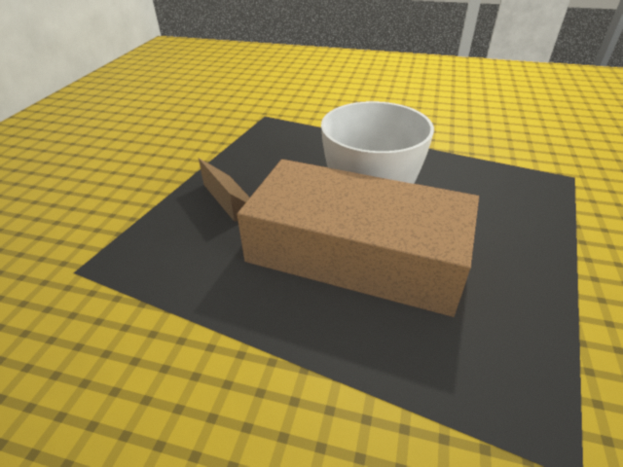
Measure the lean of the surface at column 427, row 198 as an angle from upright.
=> about 90°
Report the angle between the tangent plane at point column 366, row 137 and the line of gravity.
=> about 11°
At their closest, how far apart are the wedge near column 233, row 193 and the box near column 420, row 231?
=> about 2 cm
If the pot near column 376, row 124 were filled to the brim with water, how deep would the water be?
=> about 7 cm
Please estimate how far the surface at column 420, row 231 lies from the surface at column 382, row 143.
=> about 20 cm
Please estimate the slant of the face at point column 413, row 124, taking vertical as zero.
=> about 6°
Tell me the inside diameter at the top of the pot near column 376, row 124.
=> about 11 cm
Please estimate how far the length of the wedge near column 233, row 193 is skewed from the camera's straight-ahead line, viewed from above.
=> about 33°
